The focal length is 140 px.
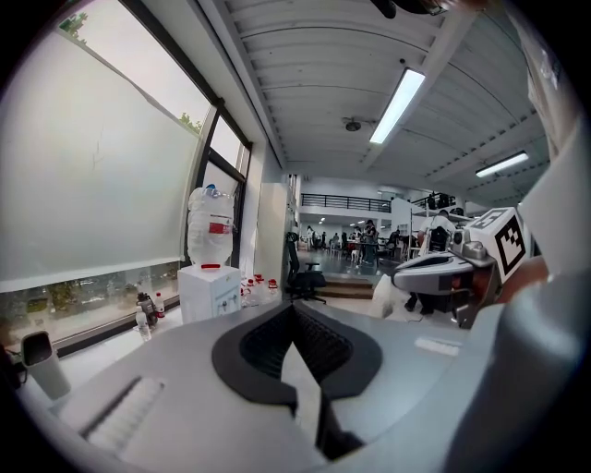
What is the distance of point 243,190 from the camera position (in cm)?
199.9

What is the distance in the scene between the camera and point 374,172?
2938mm

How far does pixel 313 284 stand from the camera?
6.403 ft

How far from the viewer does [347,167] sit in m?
3.027

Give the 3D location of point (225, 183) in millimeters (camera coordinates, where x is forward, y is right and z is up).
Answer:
(1682, -891, 692)

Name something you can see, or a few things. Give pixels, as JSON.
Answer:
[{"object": "cup", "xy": [37, 359]}]

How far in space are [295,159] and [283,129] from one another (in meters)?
1.009

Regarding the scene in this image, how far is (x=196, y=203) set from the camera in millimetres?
666

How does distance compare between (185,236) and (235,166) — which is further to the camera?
(235,166)

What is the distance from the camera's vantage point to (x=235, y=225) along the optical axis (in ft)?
6.472

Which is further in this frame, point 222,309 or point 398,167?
point 398,167

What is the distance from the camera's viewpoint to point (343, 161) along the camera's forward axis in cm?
289.1

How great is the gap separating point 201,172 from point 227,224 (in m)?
0.806

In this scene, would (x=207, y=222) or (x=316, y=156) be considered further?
(x=316, y=156)

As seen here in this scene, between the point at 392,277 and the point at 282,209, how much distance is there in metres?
1.850

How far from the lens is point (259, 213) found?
198.8 centimetres

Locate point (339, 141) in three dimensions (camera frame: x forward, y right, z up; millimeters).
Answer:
(2233, 857, 1740)

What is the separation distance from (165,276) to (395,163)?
427.1 cm
